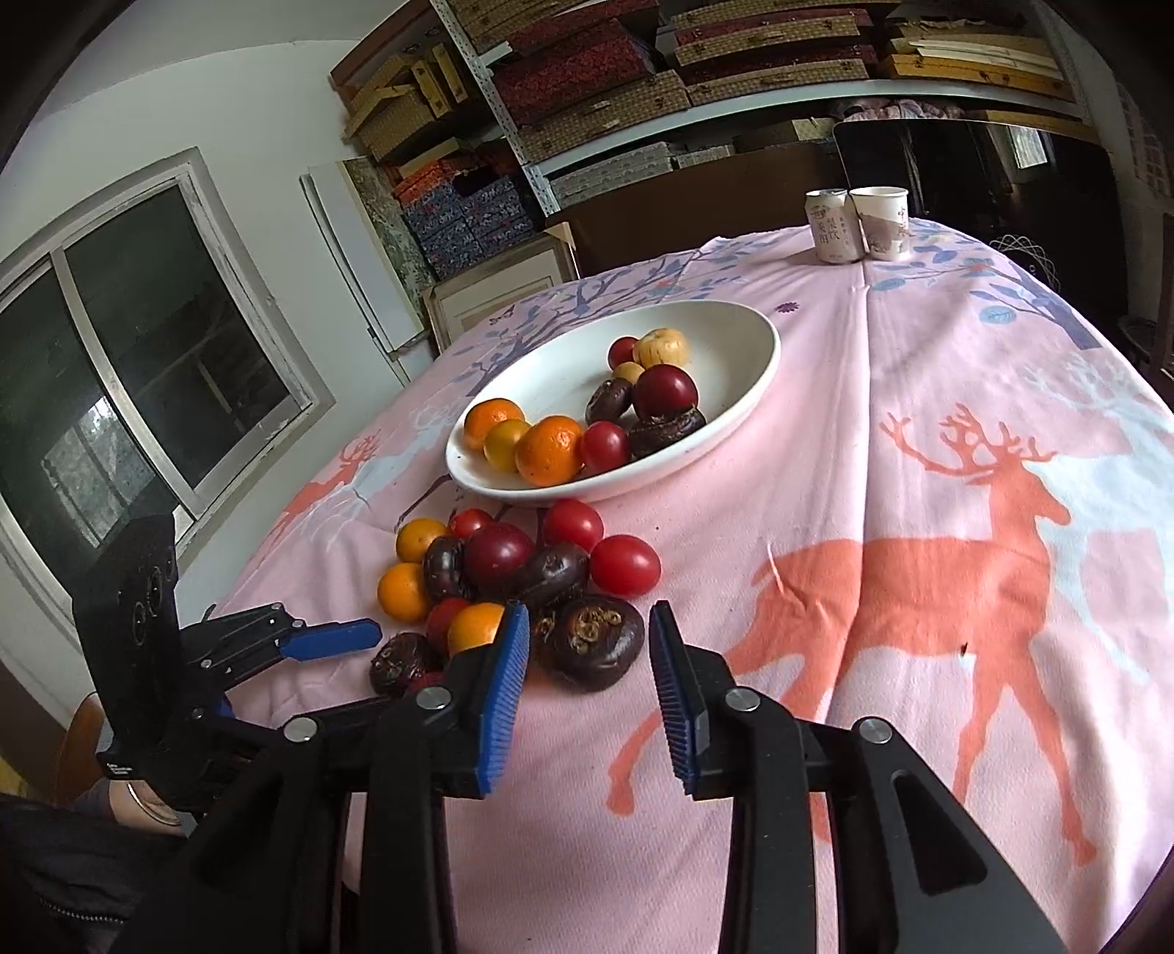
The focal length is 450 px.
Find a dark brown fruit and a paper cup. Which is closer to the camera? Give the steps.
Dark brown fruit: at (593, 643), depth ≈ 16.9 cm
Paper cup: at (882, 207), depth ≈ 34.3 cm
Comparison: 16.9 < 34.3
Answer: dark brown fruit
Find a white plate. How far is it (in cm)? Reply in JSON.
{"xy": [731, 339], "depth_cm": 32.1}
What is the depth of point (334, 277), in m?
1.284
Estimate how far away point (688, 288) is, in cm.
52.4
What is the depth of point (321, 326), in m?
1.271
